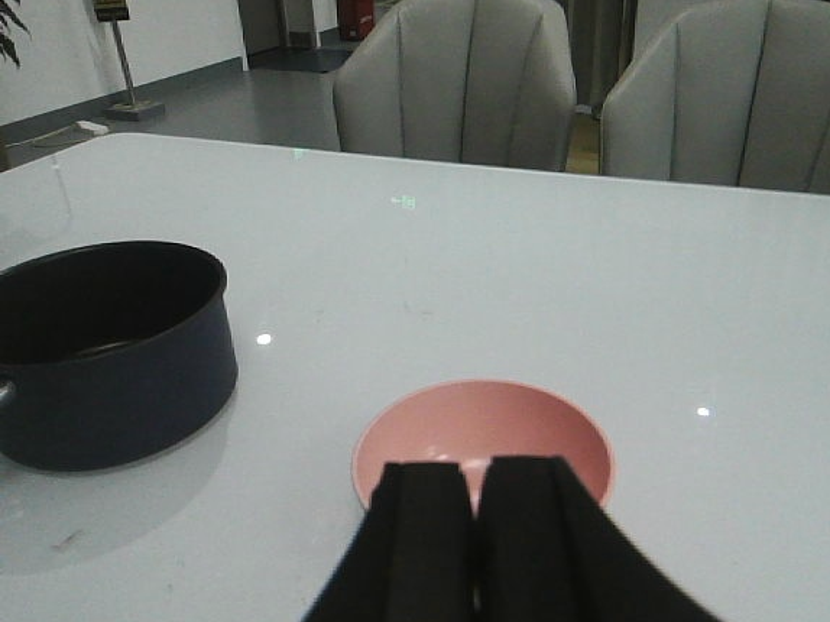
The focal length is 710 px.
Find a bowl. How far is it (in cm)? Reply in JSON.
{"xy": [470, 421], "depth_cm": 42.2}
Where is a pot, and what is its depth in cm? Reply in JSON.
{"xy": [117, 353], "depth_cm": 40.4}
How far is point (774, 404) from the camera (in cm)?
49.6
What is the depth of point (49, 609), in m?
0.358
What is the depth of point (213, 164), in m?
0.979
